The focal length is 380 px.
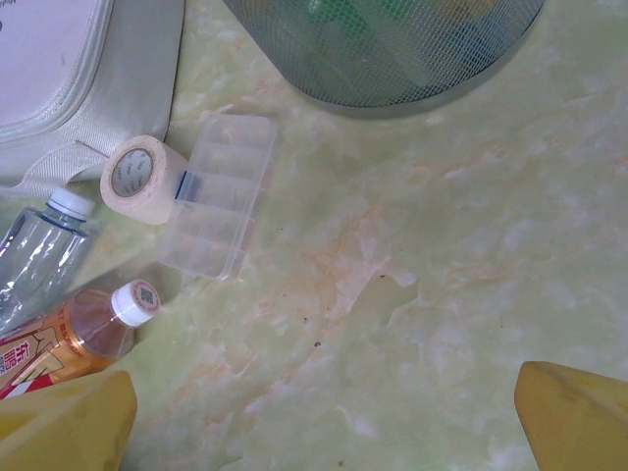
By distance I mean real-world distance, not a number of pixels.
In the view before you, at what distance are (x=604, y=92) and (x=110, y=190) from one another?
1.165 ft

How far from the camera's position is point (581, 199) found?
0.223m

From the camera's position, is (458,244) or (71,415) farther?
(458,244)

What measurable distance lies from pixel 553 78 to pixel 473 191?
9.2 cm

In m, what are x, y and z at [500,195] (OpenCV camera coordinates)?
(0.115, -0.025, 0.238)

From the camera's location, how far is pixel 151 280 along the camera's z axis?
31.3 cm

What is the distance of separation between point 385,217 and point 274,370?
0.420ft

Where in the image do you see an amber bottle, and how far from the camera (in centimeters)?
(68, 339), 25.3 centimeters

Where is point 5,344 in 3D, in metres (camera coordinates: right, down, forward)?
(-0.221, 0.077, 0.269)

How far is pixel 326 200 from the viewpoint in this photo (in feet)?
0.912

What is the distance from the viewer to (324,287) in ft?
0.858

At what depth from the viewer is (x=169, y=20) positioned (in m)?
0.357

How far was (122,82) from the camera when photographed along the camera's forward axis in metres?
0.301

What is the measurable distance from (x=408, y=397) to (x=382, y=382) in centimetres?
1.8

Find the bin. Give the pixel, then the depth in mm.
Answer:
(392,49), 210 mm

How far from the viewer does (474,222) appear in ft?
0.786

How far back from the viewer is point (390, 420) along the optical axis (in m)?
0.226

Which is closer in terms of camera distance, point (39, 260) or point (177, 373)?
point (177, 373)

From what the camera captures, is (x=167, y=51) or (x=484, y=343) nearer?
(x=484, y=343)
